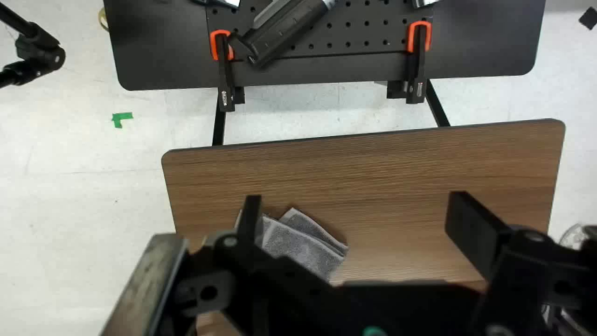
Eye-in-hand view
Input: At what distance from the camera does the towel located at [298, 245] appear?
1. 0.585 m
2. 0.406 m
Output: 1.
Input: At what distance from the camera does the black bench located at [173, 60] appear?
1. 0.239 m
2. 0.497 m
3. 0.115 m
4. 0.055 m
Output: 2.
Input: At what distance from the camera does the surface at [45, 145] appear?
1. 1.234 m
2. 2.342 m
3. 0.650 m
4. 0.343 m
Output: 1.
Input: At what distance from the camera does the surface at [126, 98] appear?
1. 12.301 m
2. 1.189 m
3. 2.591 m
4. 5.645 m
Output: 2.
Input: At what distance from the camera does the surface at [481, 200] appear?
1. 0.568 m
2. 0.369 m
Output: 1.
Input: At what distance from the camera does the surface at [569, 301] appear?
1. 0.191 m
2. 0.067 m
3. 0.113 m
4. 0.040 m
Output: 3.
